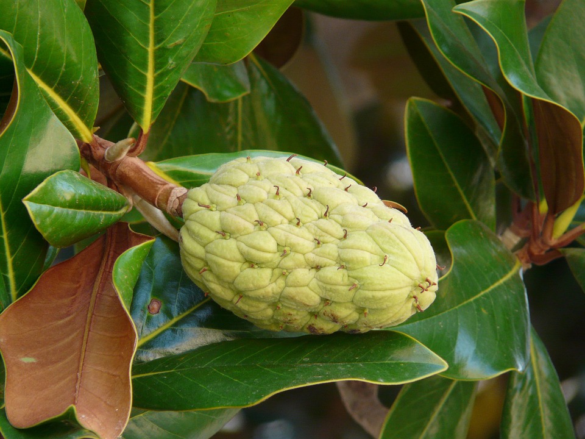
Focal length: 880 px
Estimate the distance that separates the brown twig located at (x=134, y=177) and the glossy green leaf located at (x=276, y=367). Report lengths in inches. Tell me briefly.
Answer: Just about 3.4 inches.
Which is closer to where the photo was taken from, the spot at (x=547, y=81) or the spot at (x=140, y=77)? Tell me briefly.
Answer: The spot at (x=140, y=77) is closer.
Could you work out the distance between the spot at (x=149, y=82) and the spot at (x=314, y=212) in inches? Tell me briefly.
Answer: Looks like 3.2 inches.
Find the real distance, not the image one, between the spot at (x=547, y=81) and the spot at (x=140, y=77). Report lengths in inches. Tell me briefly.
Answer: My estimate is 7.6 inches.
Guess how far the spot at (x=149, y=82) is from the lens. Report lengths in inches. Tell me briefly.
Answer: 12.6 inches, roughly.
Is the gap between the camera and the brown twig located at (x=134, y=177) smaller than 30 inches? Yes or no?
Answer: Yes.
